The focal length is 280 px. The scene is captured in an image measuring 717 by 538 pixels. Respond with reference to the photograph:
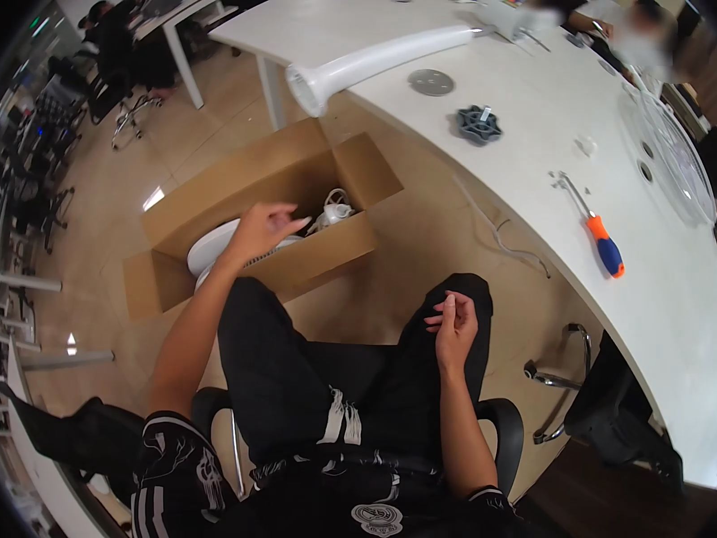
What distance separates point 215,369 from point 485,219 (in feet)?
3.71

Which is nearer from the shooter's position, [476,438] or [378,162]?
[476,438]

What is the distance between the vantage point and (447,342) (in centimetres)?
39.5

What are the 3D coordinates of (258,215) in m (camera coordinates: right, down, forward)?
(-0.153, -0.081, 0.396)

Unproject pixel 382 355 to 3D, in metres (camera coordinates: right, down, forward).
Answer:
(0.050, 0.181, 0.558)

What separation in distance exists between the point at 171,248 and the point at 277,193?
37.6 cm

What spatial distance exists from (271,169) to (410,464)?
27.44 inches

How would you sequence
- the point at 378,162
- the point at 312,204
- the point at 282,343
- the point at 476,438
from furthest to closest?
1. the point at 312,204
2. the point at 378,162
3. the point at 282,343
4. the point at 476,438

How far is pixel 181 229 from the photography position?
25.77 inches

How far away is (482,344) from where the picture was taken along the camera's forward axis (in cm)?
48.9

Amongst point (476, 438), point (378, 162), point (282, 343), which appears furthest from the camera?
point (378, 162)

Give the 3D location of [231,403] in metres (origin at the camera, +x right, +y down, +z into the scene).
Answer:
(-0.253, 0.266, 0.458)

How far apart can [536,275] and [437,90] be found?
1004 millimetres

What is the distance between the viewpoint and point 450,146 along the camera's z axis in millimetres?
362

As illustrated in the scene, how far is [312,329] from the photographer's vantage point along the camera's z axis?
109.9cm

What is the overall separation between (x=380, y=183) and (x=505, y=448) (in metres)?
0.61

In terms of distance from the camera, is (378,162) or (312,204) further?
(312,204)

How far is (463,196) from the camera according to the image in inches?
44.12

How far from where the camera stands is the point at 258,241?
398 millimetres

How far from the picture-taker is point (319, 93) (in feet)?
1.14

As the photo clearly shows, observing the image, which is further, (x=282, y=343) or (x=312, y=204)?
(x=312, y=204)

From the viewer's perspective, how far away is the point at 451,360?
0.40 metres

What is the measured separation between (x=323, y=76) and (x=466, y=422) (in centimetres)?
58.0
